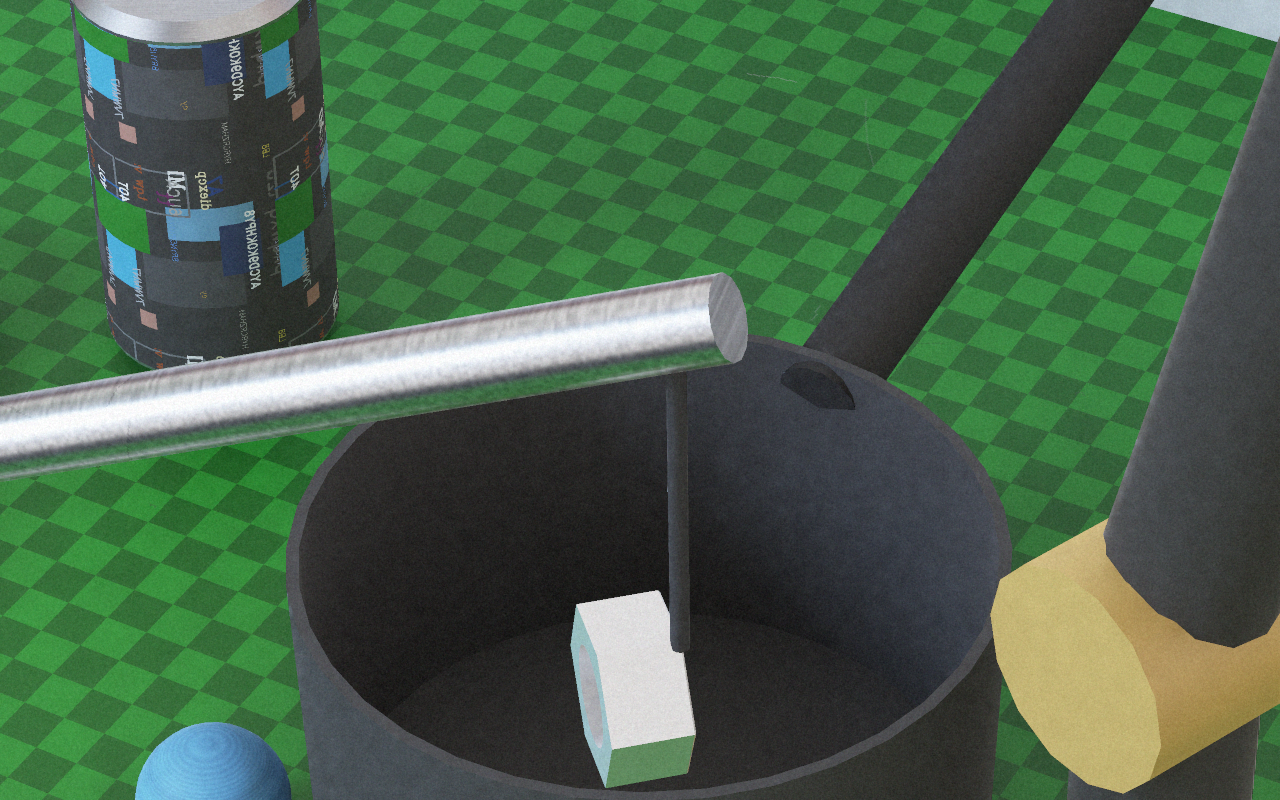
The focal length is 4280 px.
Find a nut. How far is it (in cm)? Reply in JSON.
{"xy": [632, 689], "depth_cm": 66.7}
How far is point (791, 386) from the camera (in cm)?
106.5
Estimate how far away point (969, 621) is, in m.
1.045
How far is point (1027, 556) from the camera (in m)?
1.142
